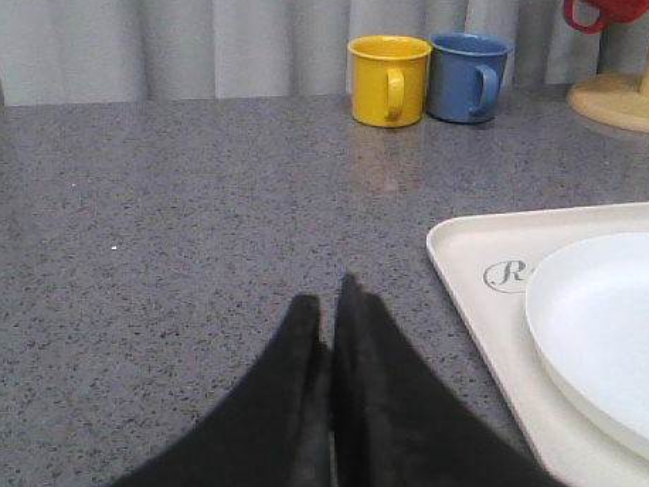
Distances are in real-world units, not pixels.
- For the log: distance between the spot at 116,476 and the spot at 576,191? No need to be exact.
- 37 centimeters
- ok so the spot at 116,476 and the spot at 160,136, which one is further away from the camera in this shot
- the spot at 160,136
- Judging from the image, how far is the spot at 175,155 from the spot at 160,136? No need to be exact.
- 5 centimeters
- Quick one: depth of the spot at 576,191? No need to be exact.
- 51 centimeters
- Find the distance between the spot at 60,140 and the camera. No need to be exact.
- 60 centimeters
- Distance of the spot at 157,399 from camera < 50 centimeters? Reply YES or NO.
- YES
